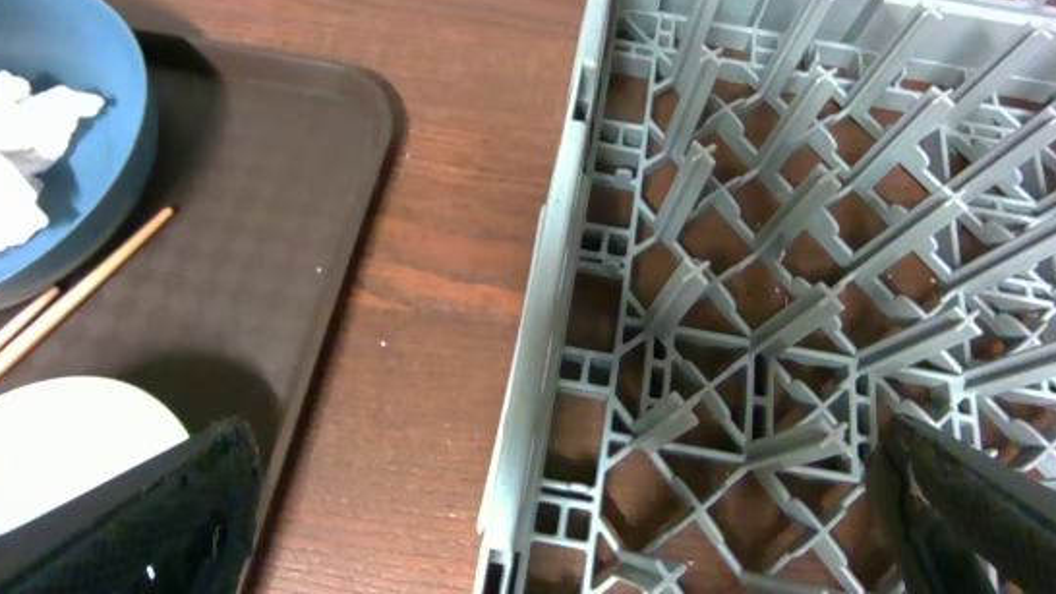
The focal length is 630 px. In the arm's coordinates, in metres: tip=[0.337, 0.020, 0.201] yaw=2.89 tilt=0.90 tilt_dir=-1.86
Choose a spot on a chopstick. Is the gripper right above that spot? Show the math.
Chopstick: pixel (22, 343)
Where the gripper would land: (537, 523)
Offset right in the picture ≈ -0.246 m
Offset up in the picture ≈ 0.077 m
Picture right, in the arm's axes = (cos(yaw), sin(yaw)) = (cos(2.89), sin(2.89)) = (-0.969, 0.249)
Picture up, in the arm's axes = (-sin(yaw), cos(yaw)) = (-0.249, -0.969)
Move = offset right × picture right + offset up × picture up = -0.246 × (-0.969, 0.249) + 0.077 × (-0.249, -0.969) = (0.219, -0.136) m
Goal = tip + move = (0.337, 0.020) + (0.219, -0.136) = (0.556, -0.116) m
Distance to move = √(0.219² + (-0.136)²) = 0.258 m
Lined up (within 0.02 m)? 0.258 ≥ 0.02, so no
